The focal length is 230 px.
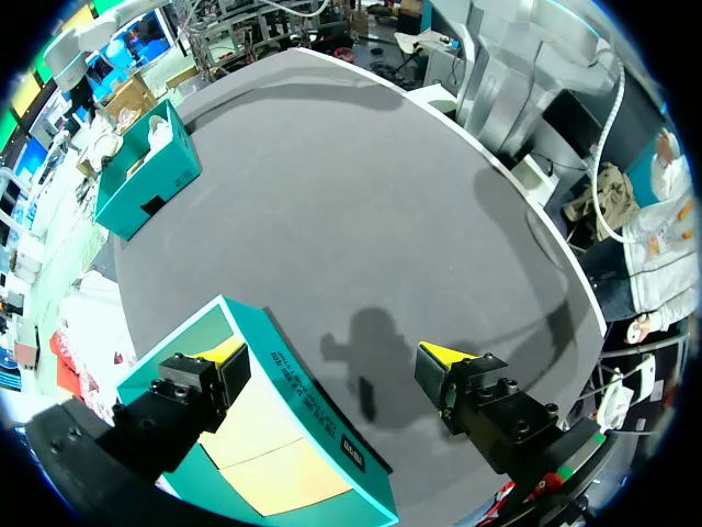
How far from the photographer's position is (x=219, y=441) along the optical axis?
29.0 cm

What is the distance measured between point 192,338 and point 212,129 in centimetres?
62.4

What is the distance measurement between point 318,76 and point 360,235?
0.637 meters

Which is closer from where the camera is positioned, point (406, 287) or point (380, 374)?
point (380, 374)

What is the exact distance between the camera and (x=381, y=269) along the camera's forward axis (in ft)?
1.273

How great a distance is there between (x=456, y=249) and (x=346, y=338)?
25.4cm

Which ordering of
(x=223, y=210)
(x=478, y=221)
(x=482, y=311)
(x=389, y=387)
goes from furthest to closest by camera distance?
(x=223, y=210)
(x=478, y=221)
(x=482, y=311)
(x=389, y=387)

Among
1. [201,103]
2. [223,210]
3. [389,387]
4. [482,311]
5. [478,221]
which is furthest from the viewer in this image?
[201,103]

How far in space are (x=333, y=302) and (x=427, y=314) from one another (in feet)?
0.513

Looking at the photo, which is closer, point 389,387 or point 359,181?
point 389,387

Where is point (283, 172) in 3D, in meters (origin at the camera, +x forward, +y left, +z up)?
(0.466, 0.125, 0.191)

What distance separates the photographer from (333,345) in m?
0.352

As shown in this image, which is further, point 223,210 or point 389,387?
point 223,210

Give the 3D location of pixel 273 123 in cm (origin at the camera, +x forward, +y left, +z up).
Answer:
(52.8, 18.3, 37.2)

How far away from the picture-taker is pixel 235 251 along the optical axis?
41.3 cm

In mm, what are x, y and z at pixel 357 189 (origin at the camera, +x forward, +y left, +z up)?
(441, -30, 141)

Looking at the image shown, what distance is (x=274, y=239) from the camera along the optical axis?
1.364 feet

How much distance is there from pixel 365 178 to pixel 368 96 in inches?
13.15

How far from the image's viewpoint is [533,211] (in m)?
0.410

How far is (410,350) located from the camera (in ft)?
1.123

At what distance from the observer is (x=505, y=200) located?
42.2 centimetres

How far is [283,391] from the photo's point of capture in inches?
8.68

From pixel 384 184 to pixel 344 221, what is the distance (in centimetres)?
11.5
